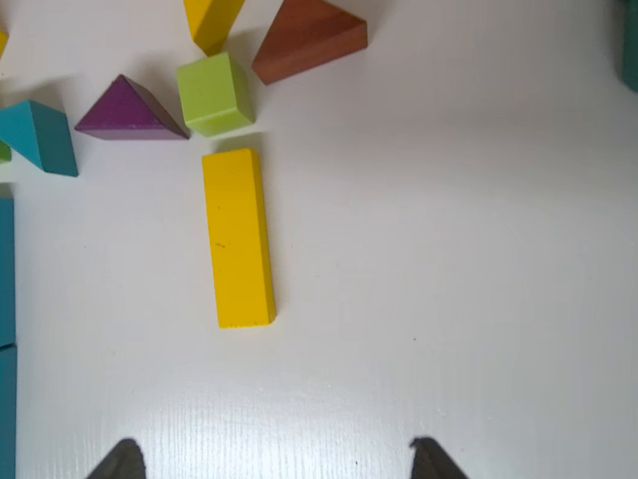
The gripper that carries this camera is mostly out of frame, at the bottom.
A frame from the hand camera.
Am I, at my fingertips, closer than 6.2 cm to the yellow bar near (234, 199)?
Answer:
No
